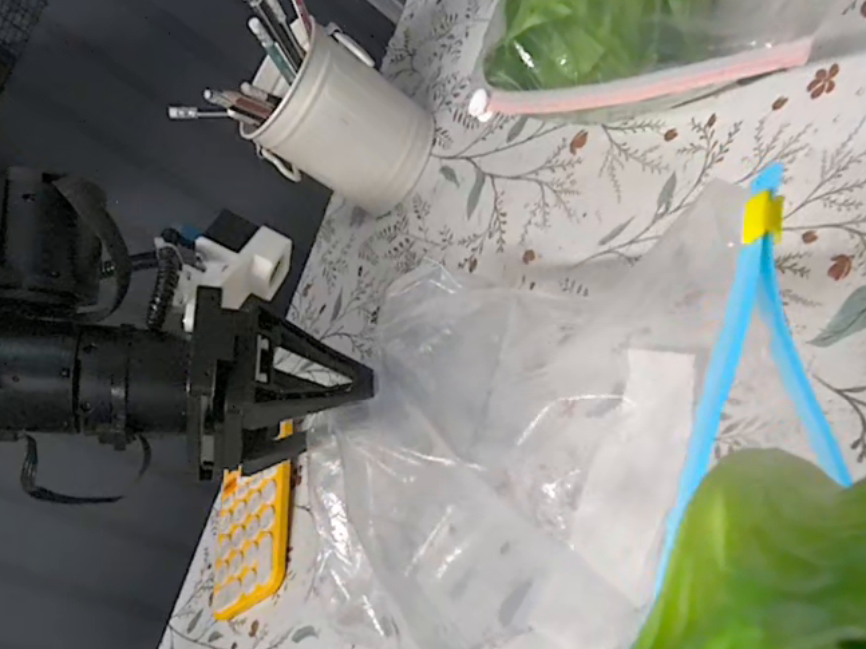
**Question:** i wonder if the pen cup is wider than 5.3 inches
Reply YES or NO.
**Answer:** NO

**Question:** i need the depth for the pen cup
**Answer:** 25.5 inches

